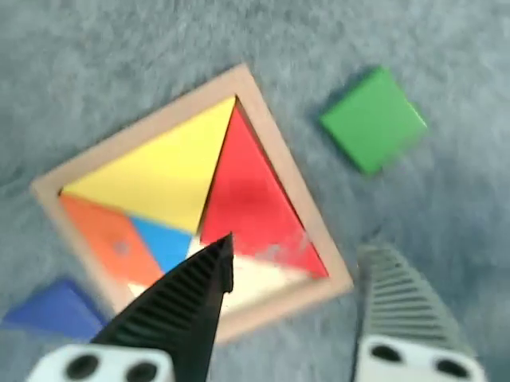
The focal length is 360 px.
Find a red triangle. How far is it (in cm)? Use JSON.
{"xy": [251, 199], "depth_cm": 17.5}
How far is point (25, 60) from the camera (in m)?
0.172
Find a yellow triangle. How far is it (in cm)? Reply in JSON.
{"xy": [163, 171], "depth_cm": 17.3}
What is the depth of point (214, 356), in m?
0.215
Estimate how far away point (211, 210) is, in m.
0.178
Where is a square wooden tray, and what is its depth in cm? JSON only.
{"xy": [280, 163], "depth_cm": 17.1}
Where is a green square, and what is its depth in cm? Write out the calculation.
Position in the image: (373, 119)
Endpoints: (350, 92), (399, 150)
Span in pixels = √((399 − 350)² + (150 − 92)²) = 76 px
Real span ≈ 3.5 cm
Depth = focal length × real span / span in pixels = 360 × 3.5 / 76 = 16.6 cm
